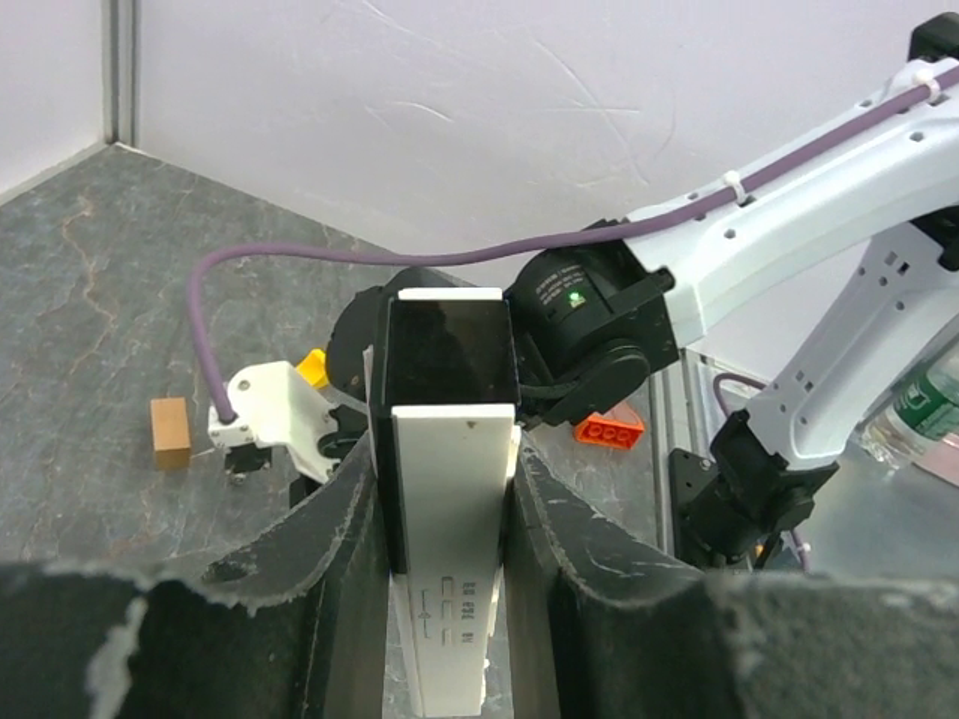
Prompt: Distance of the small white flat remote control located at column 453, row 480 from the gripper fingertips in mm? Return JSON.
Response: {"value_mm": 39}

